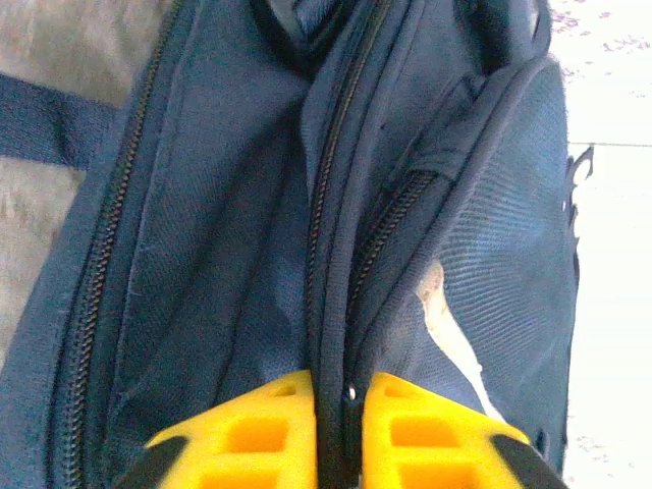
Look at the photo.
Question: Which is nearer in depth, the point at (396, 308) or the point at (215, 347)?
Answer: the point at (396, 308)

Question: Distance of the point at (372, 332) relative to the point at (413, 224)?
Answer: 2.6 cm

Question: What distance separates the point at (372, 332) from the camera?
Answer: 8.4 cm

Question: How far from the camera would you say the point at (128, 186) is?
Answer: 10.1 cm

Question: Guess how far the point at (70, 374) is from the lens.
Answer: 9.2 cm

Question: Could you estimate how far the point at (413, 224) is from the camera?
Answer: 9.2 cm

